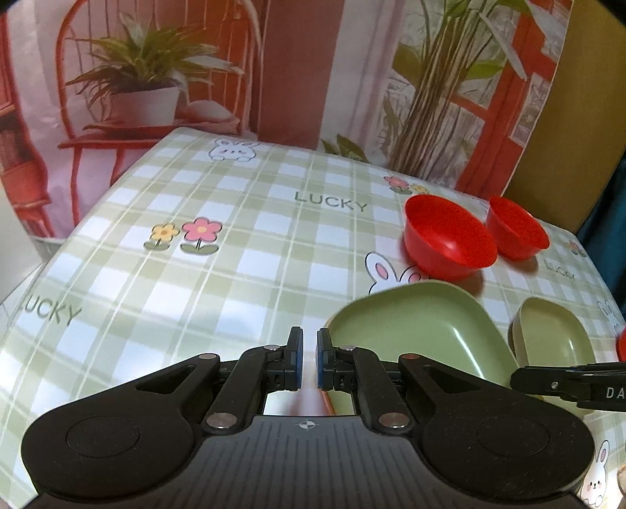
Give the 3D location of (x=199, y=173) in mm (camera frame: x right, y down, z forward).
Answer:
(-140, -114, 350)

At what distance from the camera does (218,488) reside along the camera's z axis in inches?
1.46

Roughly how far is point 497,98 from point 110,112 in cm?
68.9

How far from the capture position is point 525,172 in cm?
43.7

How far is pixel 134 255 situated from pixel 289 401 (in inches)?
7.49

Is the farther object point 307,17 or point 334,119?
point 334,119

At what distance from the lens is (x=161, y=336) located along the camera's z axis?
0.194 m

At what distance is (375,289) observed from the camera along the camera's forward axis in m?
0.264

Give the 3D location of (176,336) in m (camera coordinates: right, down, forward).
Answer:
(-0.097, 0.056, 0.197)

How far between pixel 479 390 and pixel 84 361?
240mm

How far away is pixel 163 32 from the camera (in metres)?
0.301

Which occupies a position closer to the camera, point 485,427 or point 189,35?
point 485,427

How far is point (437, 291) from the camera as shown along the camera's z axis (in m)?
0.218

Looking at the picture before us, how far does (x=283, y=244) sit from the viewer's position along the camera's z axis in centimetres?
28.5

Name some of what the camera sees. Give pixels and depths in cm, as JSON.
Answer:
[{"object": "held plate", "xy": [414, 332], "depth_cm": 21.3}, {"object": "green checked cloth", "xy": [195, 275], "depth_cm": 24.0}, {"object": "printed backdrop", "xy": [157, 78], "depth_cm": 37.0}]

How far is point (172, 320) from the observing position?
20.5 cm

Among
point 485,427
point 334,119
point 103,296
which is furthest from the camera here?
point 334,119

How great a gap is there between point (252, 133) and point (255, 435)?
514 millimetres
